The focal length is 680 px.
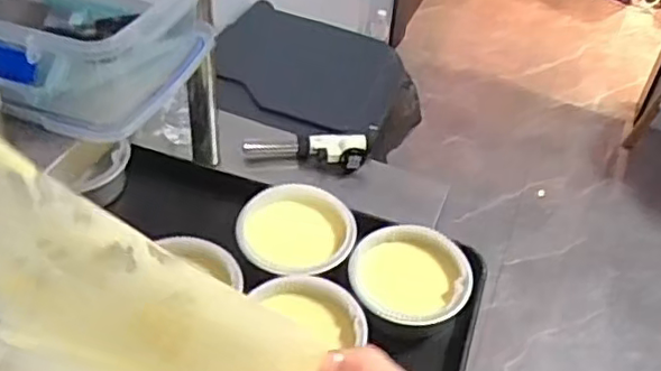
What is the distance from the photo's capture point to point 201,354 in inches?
11.81

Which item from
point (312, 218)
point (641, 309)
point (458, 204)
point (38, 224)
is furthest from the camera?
point (458, 204)

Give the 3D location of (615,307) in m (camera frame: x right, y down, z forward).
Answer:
(0.730, 0.313, 1.717)

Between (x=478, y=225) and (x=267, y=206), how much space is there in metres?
1.14

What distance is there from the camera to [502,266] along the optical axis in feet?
5.85

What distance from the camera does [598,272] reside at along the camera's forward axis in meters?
1.79

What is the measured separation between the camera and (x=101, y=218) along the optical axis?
0.22 m

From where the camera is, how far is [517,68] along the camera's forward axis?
7.621ft

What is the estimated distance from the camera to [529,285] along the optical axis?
1746 mm

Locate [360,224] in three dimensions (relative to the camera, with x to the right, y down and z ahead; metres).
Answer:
(0.037, 0.047, 0.820)

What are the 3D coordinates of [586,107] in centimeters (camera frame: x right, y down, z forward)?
(87.7, -26.9, 227.5)

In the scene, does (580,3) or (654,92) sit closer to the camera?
(654,92)

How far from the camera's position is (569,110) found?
2.24 meters

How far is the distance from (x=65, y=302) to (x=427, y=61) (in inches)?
84.31

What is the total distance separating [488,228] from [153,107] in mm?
1357

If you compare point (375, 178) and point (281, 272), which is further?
point (375, 178)

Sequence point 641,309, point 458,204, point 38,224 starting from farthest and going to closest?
point 458,204
point 641,309
point 38,224

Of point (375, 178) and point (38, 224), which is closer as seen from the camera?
point (38, 224)

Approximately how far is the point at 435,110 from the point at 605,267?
708mm

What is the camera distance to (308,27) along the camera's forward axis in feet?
4.62

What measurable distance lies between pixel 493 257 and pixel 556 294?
0.18 m

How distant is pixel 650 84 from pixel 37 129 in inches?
78.32

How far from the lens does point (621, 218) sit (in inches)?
77.30
